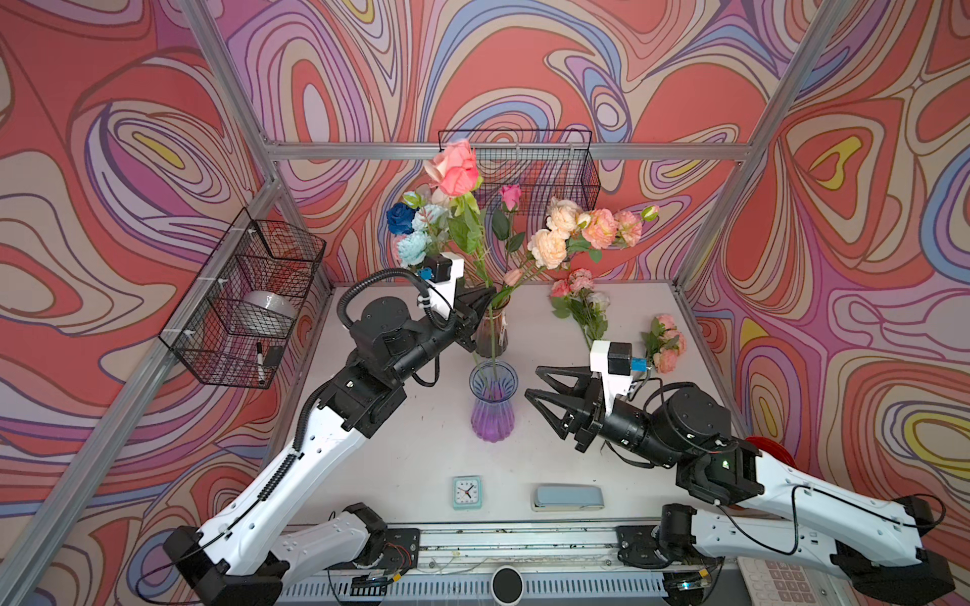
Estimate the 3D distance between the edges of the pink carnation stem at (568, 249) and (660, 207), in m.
0.187
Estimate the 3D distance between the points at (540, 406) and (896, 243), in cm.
66.0
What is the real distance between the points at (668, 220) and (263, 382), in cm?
113.7
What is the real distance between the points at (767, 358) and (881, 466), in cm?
30.4
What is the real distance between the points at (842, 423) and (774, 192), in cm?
53.0
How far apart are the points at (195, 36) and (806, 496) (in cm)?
124.5
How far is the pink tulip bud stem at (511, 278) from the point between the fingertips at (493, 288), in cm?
24.7
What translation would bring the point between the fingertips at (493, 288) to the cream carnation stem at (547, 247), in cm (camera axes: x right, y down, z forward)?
10.6, -8.9, 12.3
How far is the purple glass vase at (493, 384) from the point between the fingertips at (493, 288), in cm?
29.6
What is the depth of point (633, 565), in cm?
70.8
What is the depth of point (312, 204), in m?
1.038
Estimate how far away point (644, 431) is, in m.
0.471
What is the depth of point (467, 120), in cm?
90.0
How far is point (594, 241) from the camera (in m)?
0.715
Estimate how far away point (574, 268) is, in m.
1.222
